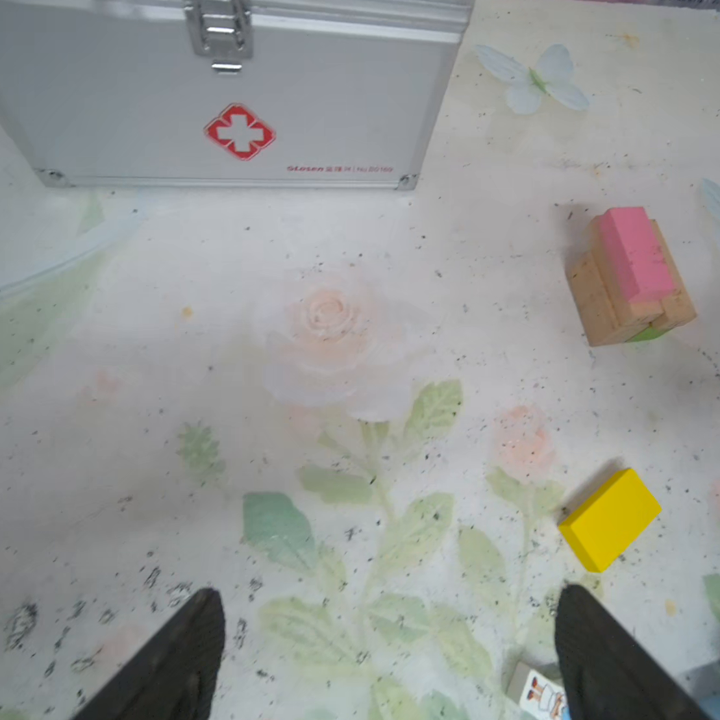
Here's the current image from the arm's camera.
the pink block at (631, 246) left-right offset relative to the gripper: right by 16 cm
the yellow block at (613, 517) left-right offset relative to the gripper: right by 14 cm
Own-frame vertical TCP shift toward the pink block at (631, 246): up
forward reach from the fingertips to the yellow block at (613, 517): 14 cm
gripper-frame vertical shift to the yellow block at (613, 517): down by 11 cm
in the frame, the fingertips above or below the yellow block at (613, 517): below
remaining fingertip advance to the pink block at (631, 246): 23 cm
